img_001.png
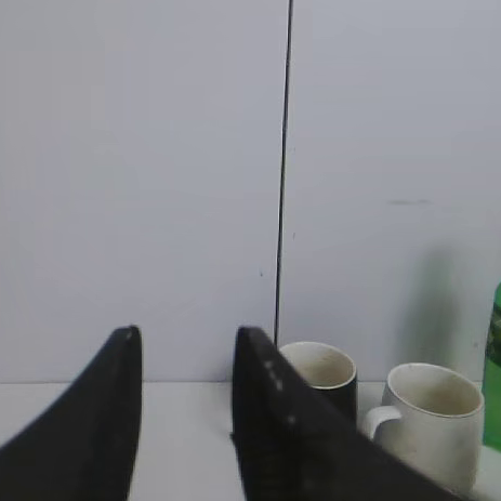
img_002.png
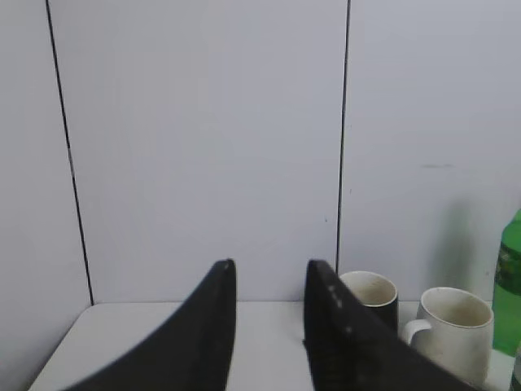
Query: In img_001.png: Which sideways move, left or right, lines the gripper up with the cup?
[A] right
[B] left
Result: A
